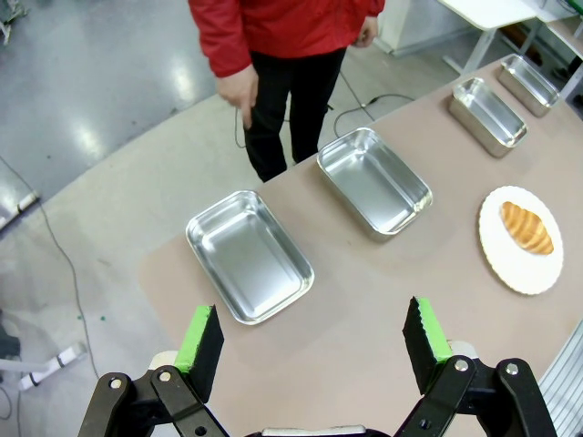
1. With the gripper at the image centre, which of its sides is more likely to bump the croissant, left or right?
right
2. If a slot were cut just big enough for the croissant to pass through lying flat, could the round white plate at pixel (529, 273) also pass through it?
no
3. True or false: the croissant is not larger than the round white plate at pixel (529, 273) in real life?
true
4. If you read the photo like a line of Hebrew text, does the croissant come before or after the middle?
before
